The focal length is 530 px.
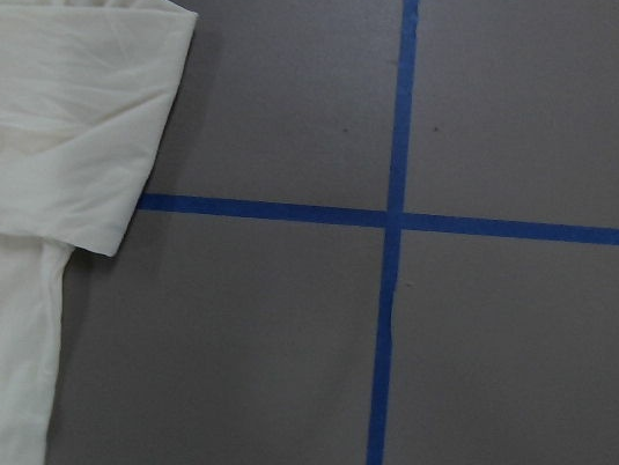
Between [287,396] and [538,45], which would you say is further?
[538,45]

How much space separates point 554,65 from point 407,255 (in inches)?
5.82

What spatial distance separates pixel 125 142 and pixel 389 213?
0.516ft

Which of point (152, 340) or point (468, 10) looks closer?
point (152, 340)

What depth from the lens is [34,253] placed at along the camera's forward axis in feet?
0.995

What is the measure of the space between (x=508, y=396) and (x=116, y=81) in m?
0.292

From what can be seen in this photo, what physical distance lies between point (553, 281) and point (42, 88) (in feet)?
1.050

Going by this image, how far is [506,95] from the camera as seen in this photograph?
329mm

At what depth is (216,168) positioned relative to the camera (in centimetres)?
31.7

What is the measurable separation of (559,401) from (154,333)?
0.242 metres

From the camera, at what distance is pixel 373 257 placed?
318mm

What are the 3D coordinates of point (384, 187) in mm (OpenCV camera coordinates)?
(45, -27, 321)

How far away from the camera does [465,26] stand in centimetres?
33.0

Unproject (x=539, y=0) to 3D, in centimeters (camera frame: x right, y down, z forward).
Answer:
(14.2, -14.3, 33.4)

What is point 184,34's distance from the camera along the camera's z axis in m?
0.307

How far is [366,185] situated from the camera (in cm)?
32.1

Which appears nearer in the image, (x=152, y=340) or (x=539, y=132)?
(x=152, y=340)

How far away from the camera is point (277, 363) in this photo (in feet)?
1.020

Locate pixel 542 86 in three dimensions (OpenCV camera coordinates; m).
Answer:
(0.142, -0.089, 0.331)

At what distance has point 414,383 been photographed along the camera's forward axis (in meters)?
0.314

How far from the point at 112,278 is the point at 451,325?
201 millimetres
